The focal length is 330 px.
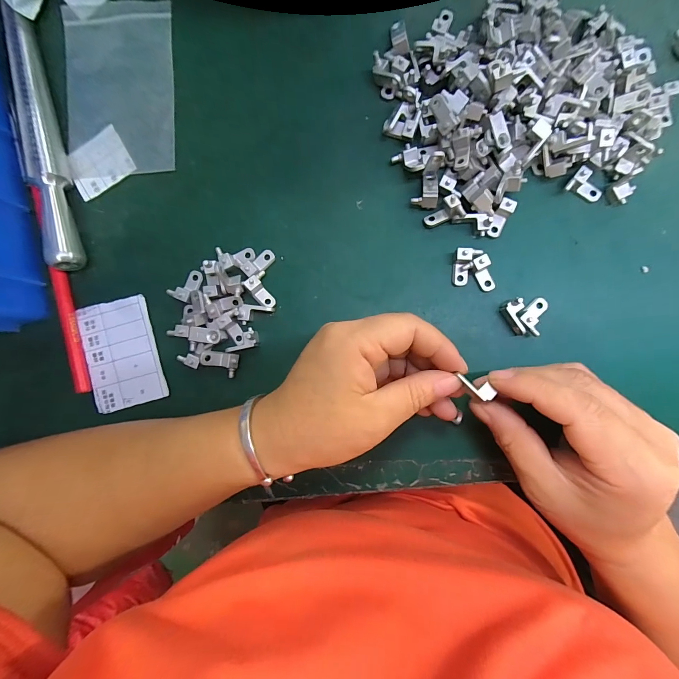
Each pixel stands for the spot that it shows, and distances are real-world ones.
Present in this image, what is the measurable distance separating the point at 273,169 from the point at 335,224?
0.198 ft

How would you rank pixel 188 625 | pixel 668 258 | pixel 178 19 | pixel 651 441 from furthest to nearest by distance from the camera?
pixel 178 19 → pixel 668 258 → pixel 651 441 → pixel 188 625

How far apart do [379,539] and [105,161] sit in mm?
311

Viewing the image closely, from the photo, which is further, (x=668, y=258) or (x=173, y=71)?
(x=173, y=71)

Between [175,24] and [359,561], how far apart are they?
0.364 metres

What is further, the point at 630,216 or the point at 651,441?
the point at 630,216

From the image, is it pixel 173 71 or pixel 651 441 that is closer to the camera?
pixel 651 441

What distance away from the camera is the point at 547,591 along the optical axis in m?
0.167

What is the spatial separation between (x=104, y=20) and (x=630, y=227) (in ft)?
1.302

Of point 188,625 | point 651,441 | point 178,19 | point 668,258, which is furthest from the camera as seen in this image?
point 178,19

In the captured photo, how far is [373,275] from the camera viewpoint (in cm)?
23.3

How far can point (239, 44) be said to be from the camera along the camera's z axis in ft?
0.797

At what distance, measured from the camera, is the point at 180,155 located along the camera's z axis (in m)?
0.242

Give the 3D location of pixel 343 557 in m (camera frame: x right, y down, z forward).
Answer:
(0.002, 0.105, 0.157)

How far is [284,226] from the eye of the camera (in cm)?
23.9

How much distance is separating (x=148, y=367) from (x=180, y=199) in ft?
0.404

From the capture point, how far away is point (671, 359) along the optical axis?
0.711 feet

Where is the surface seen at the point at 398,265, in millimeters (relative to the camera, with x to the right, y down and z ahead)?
(41, -51, 231)

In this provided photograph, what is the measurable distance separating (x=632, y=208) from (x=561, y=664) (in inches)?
10.33

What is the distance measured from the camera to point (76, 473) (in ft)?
0.571

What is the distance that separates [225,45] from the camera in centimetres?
24.3

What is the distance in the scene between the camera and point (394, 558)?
164 mm

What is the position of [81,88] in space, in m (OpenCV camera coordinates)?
(-0.185, -0.180, 0.246)
